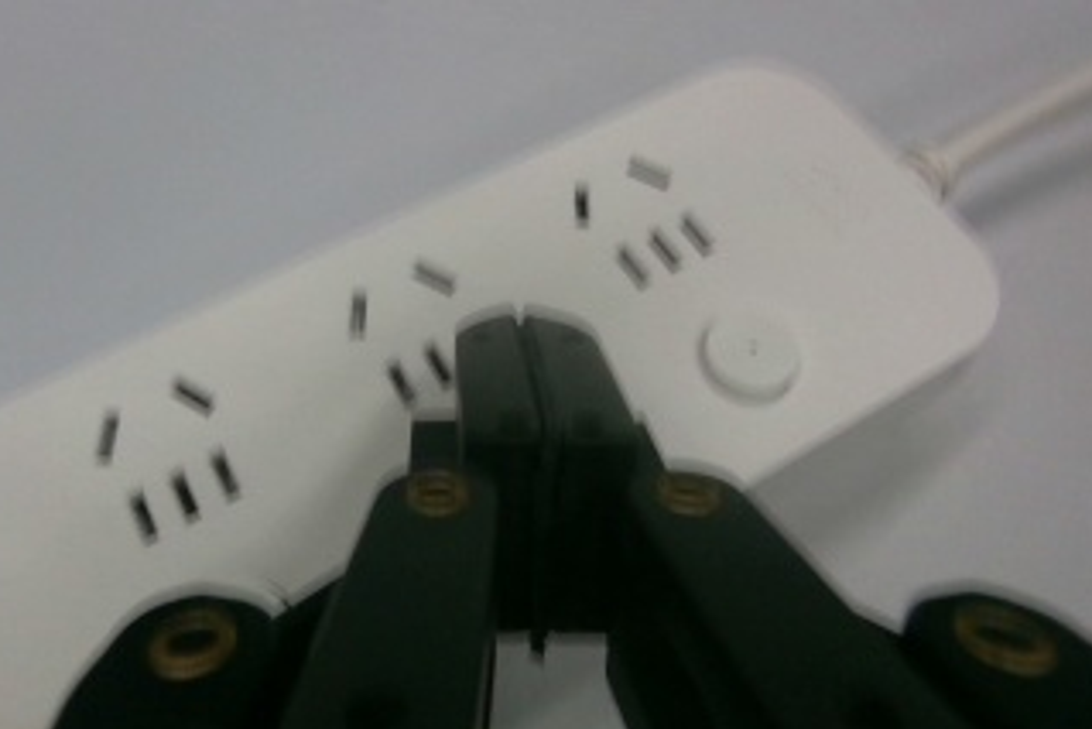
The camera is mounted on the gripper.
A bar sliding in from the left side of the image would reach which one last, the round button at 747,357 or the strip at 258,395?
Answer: the round button
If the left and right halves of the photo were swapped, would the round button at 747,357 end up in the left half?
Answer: yes
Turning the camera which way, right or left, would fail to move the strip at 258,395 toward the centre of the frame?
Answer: right
